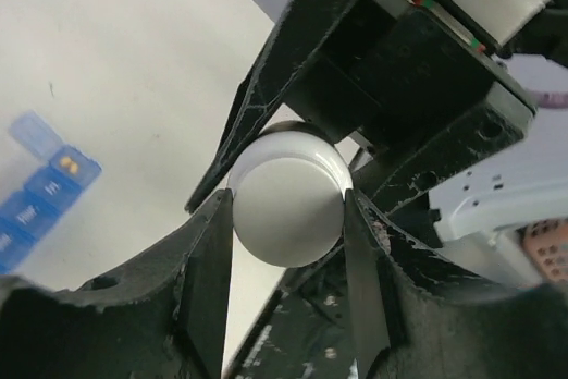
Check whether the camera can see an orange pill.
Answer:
yes
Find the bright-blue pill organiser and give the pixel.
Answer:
(28, 209)
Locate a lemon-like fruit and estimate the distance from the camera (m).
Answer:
I can't tell, because I don't see any lemon-like fruit.
